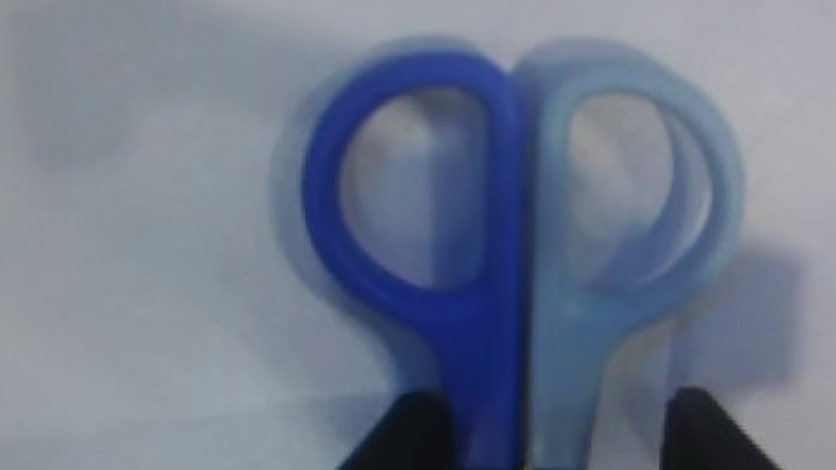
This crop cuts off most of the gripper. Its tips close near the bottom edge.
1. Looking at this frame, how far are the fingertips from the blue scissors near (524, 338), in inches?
roughly 0.7 inches
